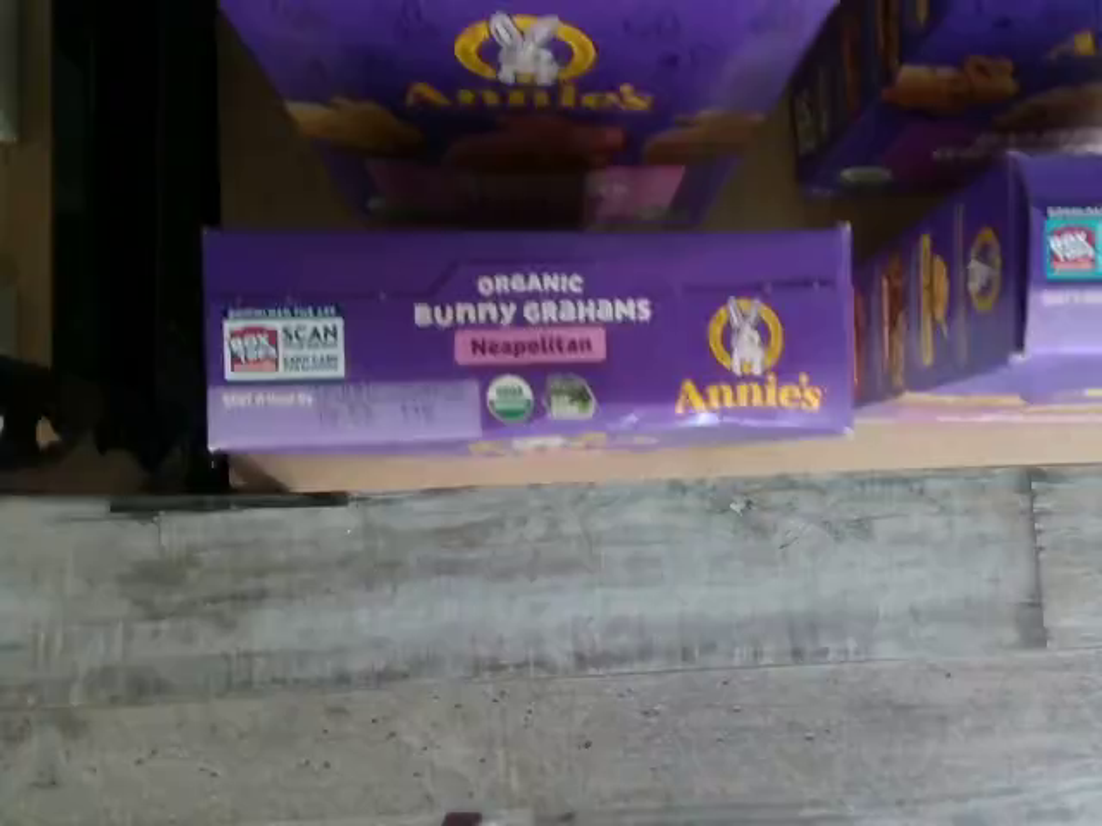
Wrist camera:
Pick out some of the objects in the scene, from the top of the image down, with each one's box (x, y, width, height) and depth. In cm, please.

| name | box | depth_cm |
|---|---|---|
| purple cracker box | [222, 0, 613, 224] | 28.8 |
| purple cracker box | [790, 0, 312, 191] | 31.8 |
| purple cracker box | [854, 153, 248, 269] | 23.6 |
| purple cracker box | [205, 227, 647, 227] | 21.5 |

